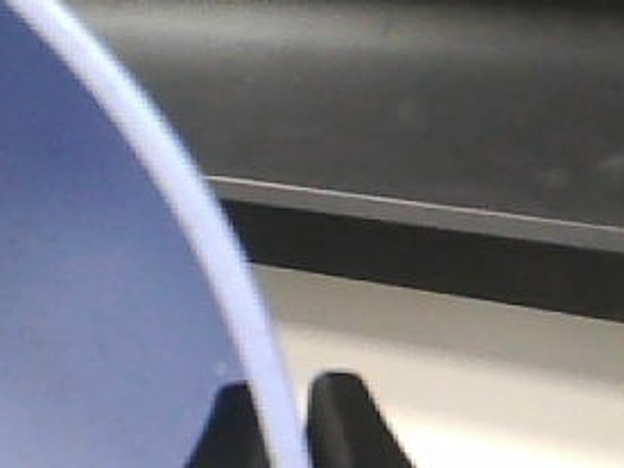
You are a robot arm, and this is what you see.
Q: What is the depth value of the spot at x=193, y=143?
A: about 379 millimeters
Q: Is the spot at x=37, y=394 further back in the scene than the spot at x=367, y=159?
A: no
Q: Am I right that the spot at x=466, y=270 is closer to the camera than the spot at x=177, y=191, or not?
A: no
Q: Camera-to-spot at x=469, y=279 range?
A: about 337 millimeters
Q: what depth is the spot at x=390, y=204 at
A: about 346 millimeters
